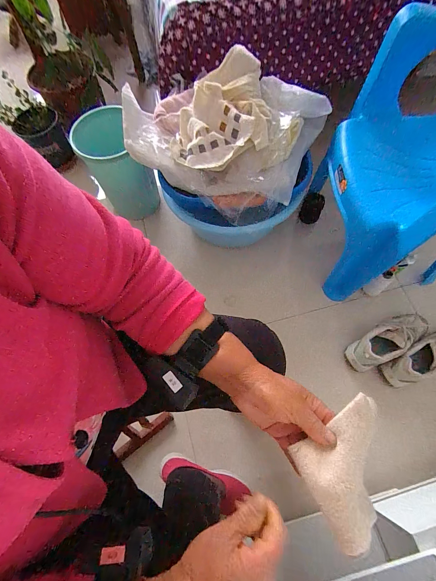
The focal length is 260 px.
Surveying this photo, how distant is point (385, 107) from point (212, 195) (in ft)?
1.63

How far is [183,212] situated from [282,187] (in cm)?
28.8

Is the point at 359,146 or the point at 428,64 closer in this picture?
the point at 359,146

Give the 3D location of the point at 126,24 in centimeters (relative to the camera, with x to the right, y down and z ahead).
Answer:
(-42.1, -120.1, 136.7)

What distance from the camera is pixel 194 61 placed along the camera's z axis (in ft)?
2.64

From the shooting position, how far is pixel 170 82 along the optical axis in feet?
2.78

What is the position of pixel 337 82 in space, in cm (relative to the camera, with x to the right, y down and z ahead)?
(37.2, -63.8, 91.3)

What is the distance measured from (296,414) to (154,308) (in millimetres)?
196

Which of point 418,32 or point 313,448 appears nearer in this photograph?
point 313,448

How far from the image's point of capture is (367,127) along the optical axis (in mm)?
742

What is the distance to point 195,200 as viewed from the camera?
2.521 feet

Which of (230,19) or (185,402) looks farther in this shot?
(230,19)

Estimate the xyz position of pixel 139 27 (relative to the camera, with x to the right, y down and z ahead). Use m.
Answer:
(-0.372, -1.212, 1.394)

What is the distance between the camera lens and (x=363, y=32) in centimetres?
80.6

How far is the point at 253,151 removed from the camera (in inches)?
27.73

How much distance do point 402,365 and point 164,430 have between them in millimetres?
694

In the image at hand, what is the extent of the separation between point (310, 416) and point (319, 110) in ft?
2.44

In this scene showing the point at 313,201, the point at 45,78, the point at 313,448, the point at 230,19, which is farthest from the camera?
the point at 45,78

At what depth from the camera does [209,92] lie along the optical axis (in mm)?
678

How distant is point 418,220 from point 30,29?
1449mm

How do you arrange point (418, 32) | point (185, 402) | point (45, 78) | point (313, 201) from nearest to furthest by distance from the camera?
1. point (185, 402)
2. point (418, 32)
3. point (313, 201)
4. point (45, 78)

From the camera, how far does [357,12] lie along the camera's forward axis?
31.15 inches

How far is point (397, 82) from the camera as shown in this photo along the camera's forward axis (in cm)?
72.3
